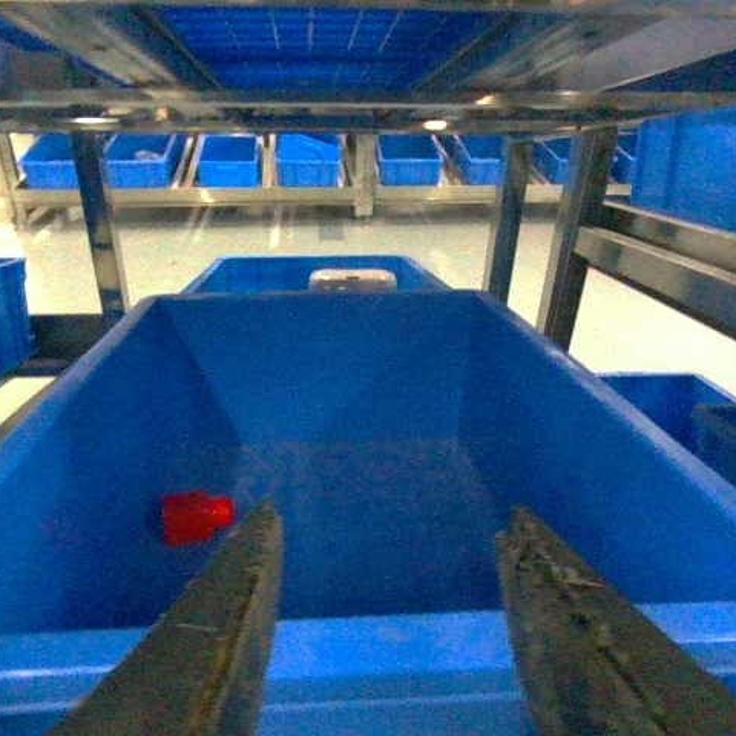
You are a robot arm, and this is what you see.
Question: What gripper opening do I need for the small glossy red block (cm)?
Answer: 4.4

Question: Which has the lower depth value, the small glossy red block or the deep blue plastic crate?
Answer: deep blue plastic crate

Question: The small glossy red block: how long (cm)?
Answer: 6.2

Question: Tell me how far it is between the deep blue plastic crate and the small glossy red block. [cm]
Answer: 35.2

